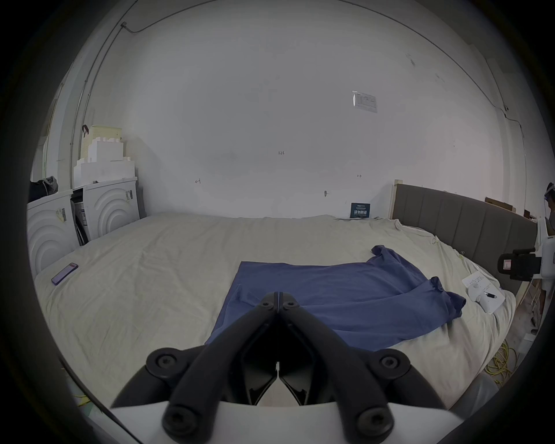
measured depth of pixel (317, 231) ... 85.7cm.
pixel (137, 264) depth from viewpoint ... 44.6cm.
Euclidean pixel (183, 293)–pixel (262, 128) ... 111.3cm.
